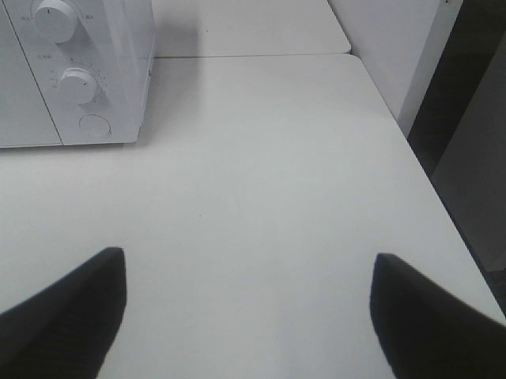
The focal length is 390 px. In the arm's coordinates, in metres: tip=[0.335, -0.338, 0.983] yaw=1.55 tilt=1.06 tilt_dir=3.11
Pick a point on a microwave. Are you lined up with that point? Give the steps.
Microwave: pixel (76, 71)
Spot straight below the gripper: below the picture
Gap right in the picture ≈ -0.180 m
Gap up in the picture ≈ 0.305 m
Picture right, in the arm's axes = (cos(yaw), sin(yaw)) = (cos(1.55), sin(1.55)) = (0.021, 1.000)
Picture up, in the arm's axes = (-sin(yaw), cos(yaw)) = (-1.000, 0.021)
Move = gap right × picture right + gap up × picture up = -0.180 × (0.021, 1.000) + 0.305 × (-1.000, 0.021) = (-0.309, -0.174) m
New position = tip + move = (0.335, -0.338) + (-0.309, -0.174) = (0.026, -0.512) m
Length of the move = √((-0.309)² + (-0.174)²) = 0.355 m
Lined up (within 0.02 m)? 0.355 ≥ 0.02, so no
